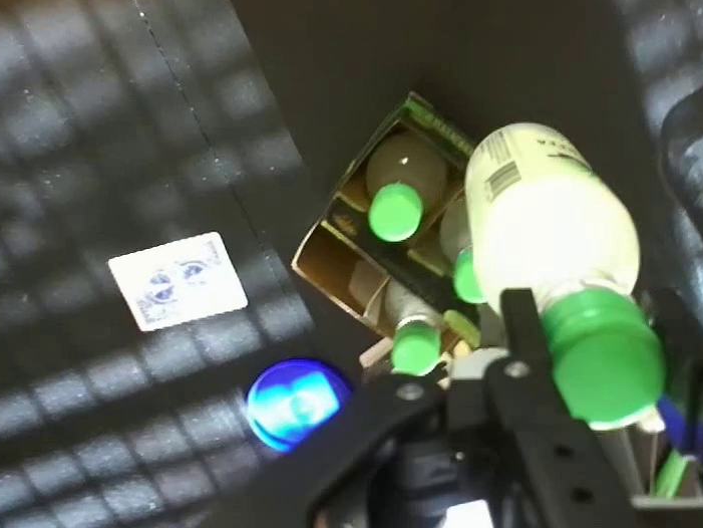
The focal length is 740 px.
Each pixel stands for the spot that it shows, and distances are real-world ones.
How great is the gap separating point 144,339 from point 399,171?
1.023ft

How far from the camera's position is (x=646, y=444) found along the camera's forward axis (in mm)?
584

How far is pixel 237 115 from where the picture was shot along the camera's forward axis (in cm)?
54.2

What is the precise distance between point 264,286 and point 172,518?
256mm

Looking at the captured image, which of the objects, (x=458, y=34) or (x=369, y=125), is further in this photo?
(x=369, y=125)

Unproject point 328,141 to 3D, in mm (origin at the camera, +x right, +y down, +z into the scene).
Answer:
(-15, -89, 537)

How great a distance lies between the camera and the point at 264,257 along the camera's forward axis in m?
0.583

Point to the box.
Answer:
[337,258]

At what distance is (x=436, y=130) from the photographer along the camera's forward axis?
0.436 metres

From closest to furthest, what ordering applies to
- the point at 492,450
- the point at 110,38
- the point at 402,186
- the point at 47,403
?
the point at 492,450 < the point at 402,186 < the point at 110,38 < the point at 47,403

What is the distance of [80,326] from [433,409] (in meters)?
0.564

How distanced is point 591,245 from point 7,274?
0.550m

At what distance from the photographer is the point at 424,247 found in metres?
0.432

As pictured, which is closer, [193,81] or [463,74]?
[463,74]

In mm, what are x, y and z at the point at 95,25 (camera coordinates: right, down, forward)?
(-172, -164, 534)

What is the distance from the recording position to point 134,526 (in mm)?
713

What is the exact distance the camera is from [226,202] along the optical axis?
0.570m

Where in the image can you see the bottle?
(552, 212)

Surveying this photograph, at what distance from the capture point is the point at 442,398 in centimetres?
12.4
